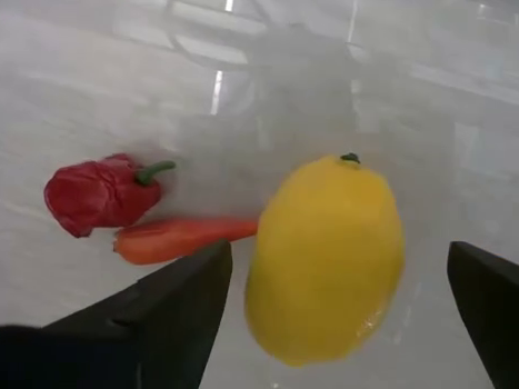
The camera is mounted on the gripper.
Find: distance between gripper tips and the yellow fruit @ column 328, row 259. 0.5 inches
